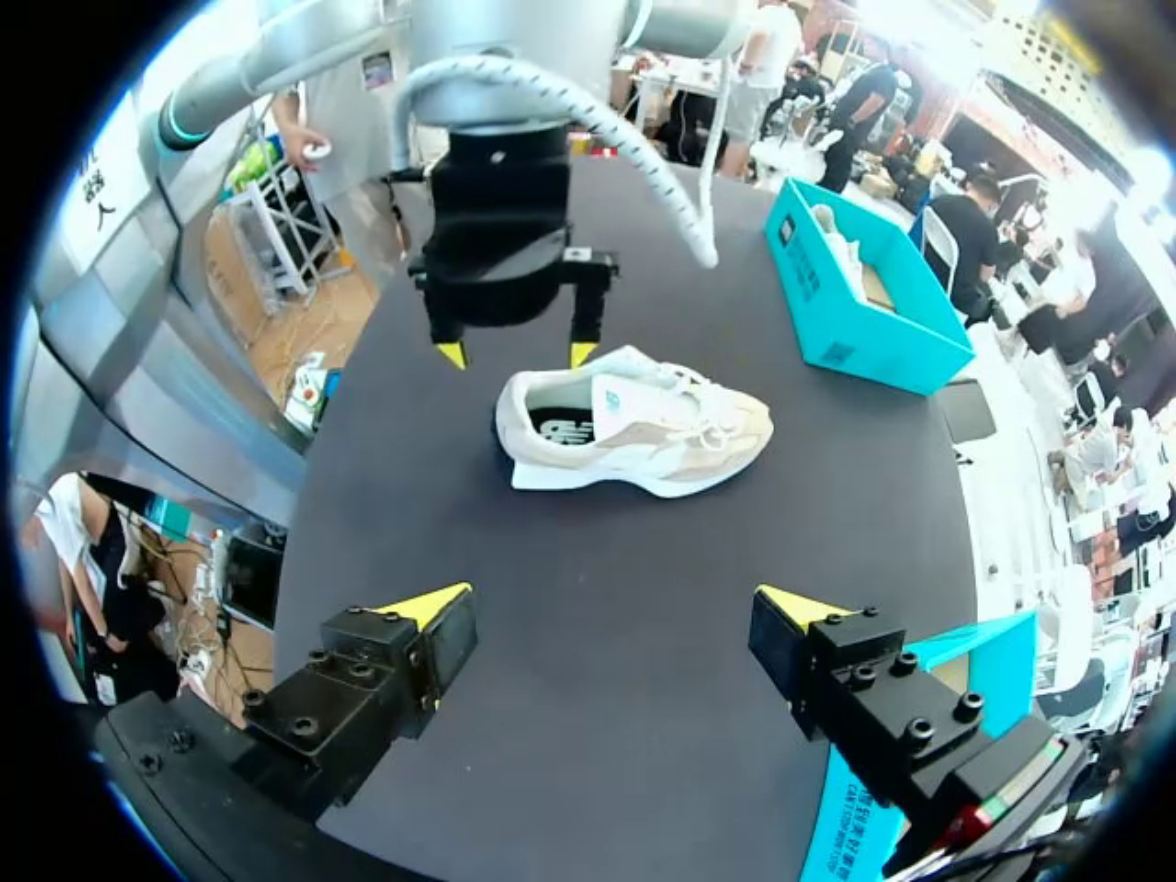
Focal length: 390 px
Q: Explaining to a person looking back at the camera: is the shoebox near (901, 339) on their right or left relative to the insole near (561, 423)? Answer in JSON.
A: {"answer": "left"}
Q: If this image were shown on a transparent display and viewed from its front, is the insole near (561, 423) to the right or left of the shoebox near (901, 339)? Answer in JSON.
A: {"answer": "left"}
